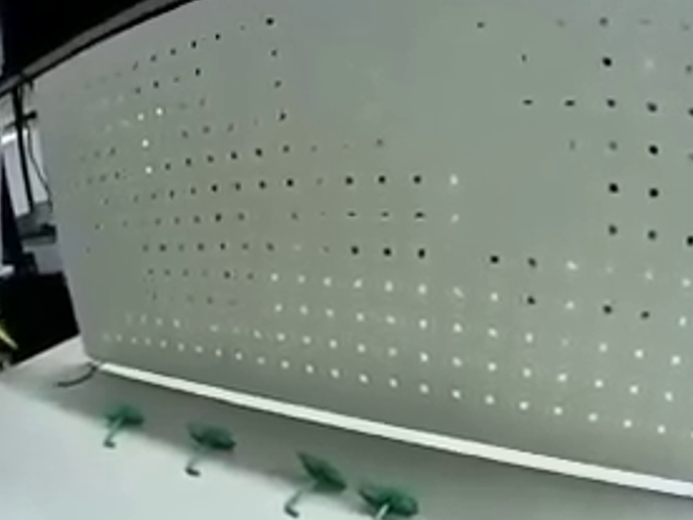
Measured from the camera, the spot at pixel x=305, y=275 is 42 centimetres away.
Seen from the camera, the spot at pixel x=498, y=352 lies at a depth of 36 centimetres.
The picture puts the spot at pixel x=159, y=350 at a depth of 53 centimetres.
The distance separating the spot at pixel x=608, y=435 and the spot at pixel x=498, y=352 is roughly 10 centimetres.
The range from the camera to the spot at pixel x=568, y=312 is 33 centimetres.
The spot at pixel x=375, y=493 and the spot at pixel x=159, y=350 are 31 centimetres apart.
